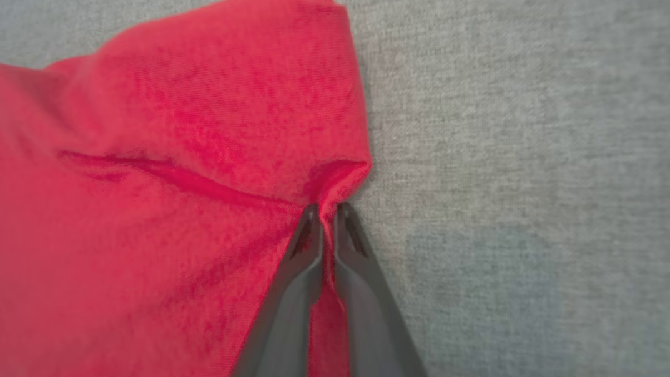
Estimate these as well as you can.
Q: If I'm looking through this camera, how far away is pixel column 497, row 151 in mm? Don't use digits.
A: eighty-eight millimetres
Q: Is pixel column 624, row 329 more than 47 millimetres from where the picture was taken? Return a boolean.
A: true
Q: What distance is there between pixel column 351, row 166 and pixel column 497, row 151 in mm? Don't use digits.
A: forty-one millimetres
